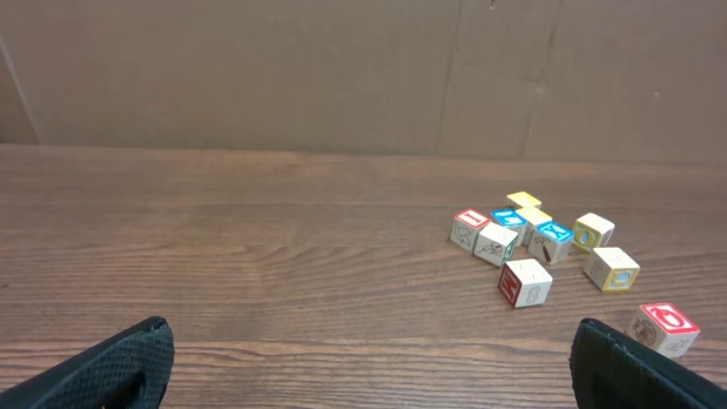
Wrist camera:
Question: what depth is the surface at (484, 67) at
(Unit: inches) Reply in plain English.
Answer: The depth is 22.5 inches.

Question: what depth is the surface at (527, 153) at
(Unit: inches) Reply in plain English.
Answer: The depth is 25.3 inches.

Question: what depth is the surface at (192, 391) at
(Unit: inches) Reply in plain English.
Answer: The depth is 10.1 inches.

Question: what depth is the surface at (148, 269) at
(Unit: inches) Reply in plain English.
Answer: The depth is 14.1 inches.

